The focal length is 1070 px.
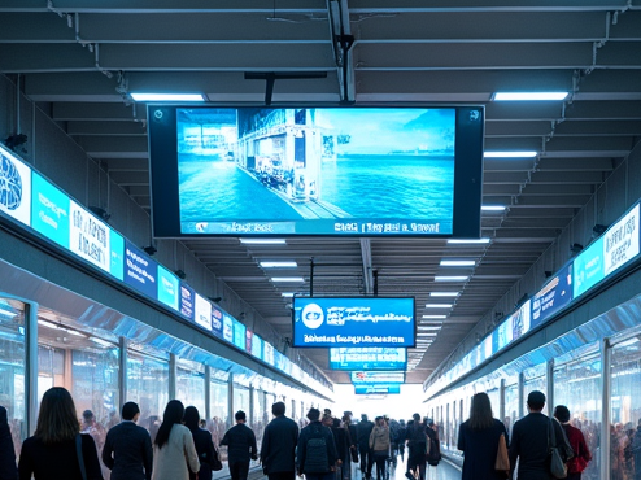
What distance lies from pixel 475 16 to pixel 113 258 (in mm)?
5878

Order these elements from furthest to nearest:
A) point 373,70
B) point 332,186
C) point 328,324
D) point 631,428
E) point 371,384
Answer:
point 371,384
point 328,324
point 631,428
point 373,70
point 332,186

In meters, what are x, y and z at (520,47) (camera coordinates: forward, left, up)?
(9.09, -1.70, 1.63)

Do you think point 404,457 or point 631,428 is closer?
point 631,428

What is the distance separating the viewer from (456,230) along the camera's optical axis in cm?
820

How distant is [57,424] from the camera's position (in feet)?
17.4

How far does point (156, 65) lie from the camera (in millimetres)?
9324

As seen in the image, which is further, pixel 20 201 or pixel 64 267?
pixel 64 267

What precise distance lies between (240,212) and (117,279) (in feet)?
16.4

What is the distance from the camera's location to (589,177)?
13618mm

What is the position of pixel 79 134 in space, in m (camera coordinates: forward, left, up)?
(11.91, 2.62, 1.14)

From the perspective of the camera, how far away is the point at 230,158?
27.0 feet

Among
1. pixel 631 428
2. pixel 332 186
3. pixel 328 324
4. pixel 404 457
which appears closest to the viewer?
pixel 332 186

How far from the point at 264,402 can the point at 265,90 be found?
20.3 metres

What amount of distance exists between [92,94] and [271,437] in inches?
175

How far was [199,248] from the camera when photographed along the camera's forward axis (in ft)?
63.4

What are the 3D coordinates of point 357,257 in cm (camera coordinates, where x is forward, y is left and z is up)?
(1979, -69, -33)

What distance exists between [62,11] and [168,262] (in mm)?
9144

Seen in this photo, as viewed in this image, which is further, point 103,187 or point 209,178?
point 103,187

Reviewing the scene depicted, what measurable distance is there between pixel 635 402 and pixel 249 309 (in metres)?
17.9

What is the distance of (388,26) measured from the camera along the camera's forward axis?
8.69m

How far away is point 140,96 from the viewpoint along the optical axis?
34.1ft

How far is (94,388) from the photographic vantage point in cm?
1293
